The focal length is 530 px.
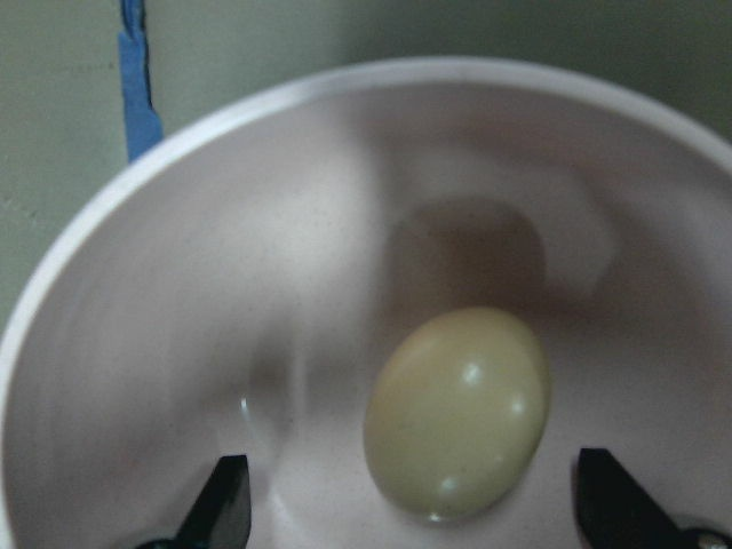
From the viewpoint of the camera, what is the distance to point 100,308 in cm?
10.8

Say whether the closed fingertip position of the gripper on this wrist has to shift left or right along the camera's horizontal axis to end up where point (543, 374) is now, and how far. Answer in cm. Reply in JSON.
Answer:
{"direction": "right", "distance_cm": 3.2}

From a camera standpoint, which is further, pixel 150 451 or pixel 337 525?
pixel 337 525

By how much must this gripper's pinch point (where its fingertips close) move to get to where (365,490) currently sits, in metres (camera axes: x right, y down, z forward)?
(-0.014, 0.008, 0.001)

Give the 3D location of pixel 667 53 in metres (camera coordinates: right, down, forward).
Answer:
(0.082, -0.061, 0.145)

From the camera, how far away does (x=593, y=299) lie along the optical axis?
0.139 meters

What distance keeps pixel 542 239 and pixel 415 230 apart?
0.034m

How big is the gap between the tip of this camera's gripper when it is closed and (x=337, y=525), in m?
0.027

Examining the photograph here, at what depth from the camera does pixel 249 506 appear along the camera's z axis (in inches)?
5.67

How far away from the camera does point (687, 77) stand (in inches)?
5.76

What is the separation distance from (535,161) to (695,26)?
0.072 m

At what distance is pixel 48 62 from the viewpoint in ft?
0.457

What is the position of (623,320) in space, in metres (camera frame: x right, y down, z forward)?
(0.064, 0.011, 0.134)

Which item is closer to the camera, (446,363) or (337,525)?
(446,363)

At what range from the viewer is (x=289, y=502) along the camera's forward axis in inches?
6.11

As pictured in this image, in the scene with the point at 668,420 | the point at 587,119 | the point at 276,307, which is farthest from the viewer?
the point at 276,307

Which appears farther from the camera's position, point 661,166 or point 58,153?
point 58,153

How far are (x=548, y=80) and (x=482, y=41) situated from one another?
0.192ft

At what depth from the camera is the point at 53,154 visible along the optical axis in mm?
145

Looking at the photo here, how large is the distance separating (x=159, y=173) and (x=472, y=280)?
0.290 feet

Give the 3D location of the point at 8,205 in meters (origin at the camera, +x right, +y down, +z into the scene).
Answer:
(-0.100, -0.020, 0.147)

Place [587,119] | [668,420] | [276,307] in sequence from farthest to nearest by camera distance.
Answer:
1. [276,307]
2. [668,420]
3. [587,119]

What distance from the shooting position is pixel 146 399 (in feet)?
0.412

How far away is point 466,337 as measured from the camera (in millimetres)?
131

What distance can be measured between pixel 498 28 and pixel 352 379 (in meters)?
0.106

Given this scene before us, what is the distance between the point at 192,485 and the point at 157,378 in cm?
3.0
